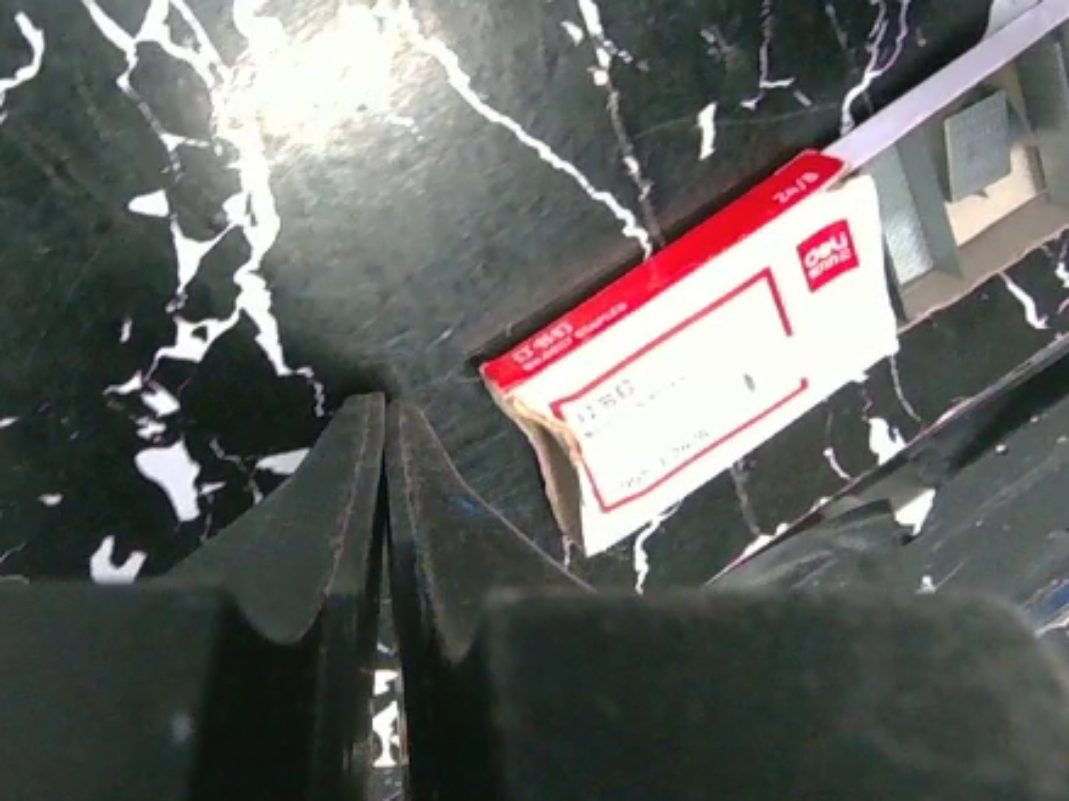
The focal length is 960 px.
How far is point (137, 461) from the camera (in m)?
0.141
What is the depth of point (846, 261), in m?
0.158
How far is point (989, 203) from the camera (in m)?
0.177
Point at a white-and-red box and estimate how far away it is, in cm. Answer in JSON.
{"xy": [760, 312], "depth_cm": 15.6}
